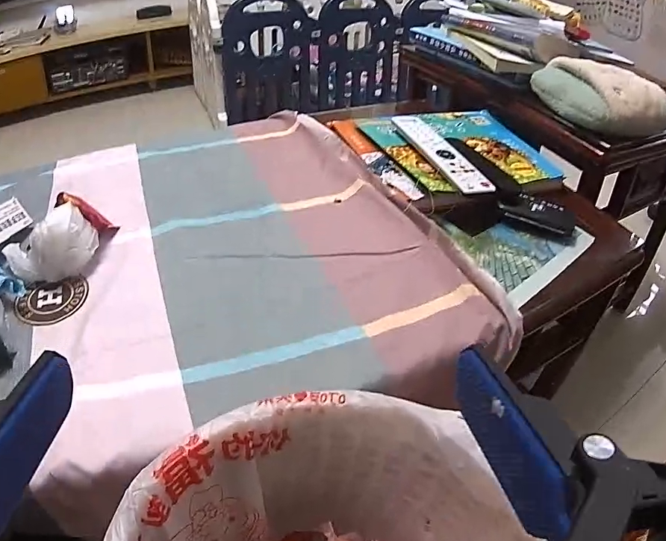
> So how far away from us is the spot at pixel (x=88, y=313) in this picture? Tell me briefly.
I'd estimate 384 mm.
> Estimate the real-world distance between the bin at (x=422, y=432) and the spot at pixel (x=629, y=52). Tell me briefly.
Just about 3756 mm.
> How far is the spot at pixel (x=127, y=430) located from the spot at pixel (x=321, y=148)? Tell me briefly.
About 480 mm apart.
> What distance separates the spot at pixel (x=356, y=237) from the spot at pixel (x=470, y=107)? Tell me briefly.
It comes to 476 mm.
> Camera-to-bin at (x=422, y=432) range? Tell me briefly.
310 mm, roughly.
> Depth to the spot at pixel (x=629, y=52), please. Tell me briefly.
I'd estimate 2732 mm.
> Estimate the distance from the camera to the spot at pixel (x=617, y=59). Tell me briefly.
Looks like 784 mm.
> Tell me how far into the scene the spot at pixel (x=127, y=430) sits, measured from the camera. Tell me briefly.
Maybe 299 mm.
